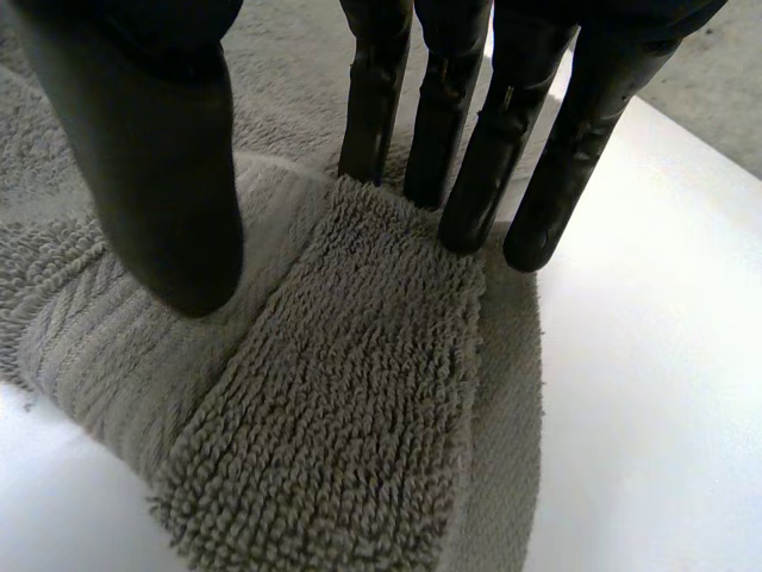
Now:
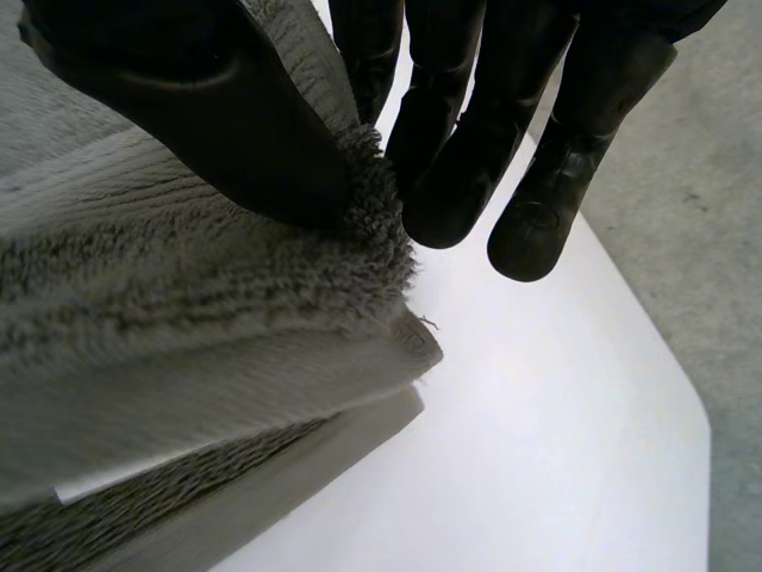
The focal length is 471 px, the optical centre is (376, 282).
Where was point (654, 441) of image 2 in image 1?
out of view
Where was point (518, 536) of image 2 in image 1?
out of view
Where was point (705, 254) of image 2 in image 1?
out of view
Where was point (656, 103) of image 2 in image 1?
out of view
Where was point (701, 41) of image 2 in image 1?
out of view
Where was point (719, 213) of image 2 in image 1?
out of view
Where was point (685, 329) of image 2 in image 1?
out of view
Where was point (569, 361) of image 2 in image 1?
out of view
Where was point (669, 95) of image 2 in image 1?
out of view
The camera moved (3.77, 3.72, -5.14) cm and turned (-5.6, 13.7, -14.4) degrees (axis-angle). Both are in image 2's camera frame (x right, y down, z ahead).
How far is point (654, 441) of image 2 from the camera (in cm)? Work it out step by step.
Match in image 1: out of view, so can't triangulate
Depth ~ 41.1 cm
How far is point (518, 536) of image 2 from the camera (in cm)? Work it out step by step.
Match in image 1: out of view, so can't triangulate
Depth ~ 24.0 cm
